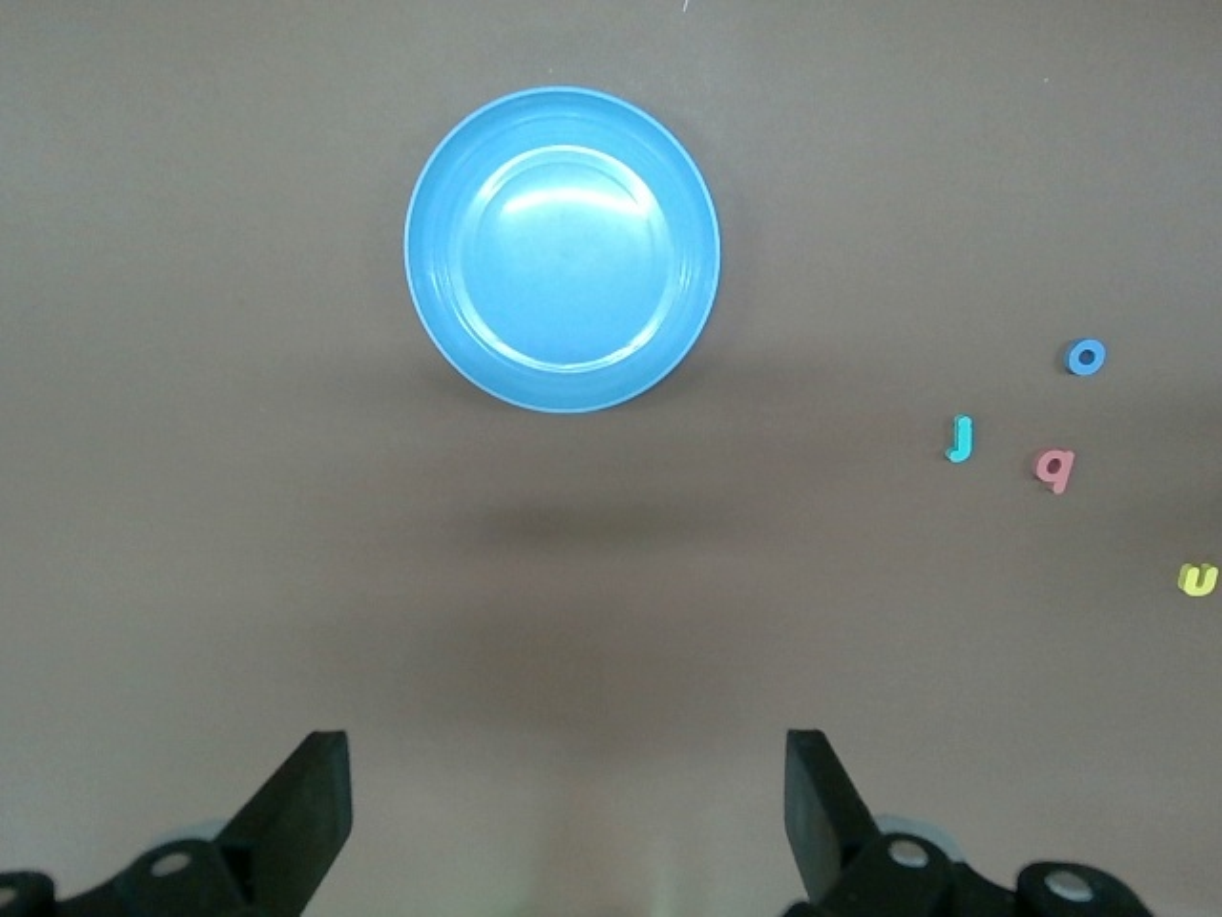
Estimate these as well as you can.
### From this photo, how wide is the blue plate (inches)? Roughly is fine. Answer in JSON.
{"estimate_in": 8}

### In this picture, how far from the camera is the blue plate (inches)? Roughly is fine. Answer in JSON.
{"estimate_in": 19}

